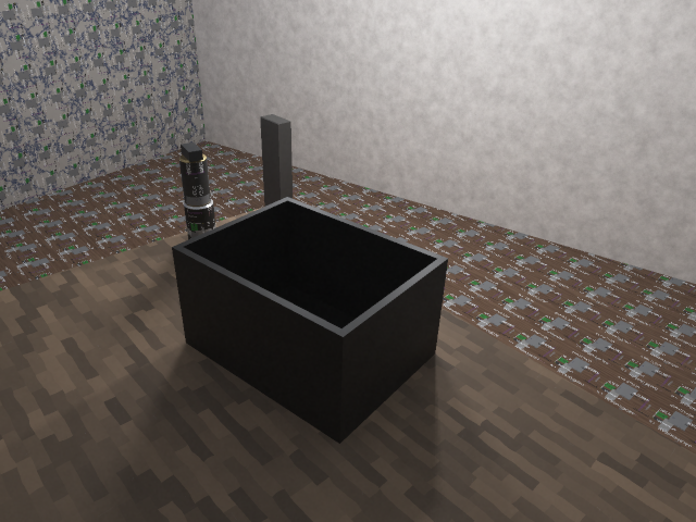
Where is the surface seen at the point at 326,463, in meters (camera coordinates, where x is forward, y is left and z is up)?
(0.893, 0.033, -0.319)

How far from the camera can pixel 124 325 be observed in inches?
46.52

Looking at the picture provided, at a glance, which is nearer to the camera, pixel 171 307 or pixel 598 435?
pixel 598 435

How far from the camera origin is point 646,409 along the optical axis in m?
2.177

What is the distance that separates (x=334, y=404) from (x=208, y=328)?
30.6cm

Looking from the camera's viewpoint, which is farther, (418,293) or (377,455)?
(418,293)

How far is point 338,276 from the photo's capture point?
1.205 m

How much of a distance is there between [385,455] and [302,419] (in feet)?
0.509

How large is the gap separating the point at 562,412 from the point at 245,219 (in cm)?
69.4

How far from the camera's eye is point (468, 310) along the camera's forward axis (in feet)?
8.894

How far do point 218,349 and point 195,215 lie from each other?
19.14 inches

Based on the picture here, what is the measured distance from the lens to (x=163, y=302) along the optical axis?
125.6cm

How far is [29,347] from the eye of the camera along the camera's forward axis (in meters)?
1.114

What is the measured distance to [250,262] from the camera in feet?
3.903

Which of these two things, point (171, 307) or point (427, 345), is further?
point (171, 307)

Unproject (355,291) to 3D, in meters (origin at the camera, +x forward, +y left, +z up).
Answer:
(1.191, -0.015, -0.065)

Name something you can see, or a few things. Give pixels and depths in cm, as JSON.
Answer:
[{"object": "can", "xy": [195, 182], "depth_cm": 139.2}]

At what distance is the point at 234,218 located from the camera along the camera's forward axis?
1.627m
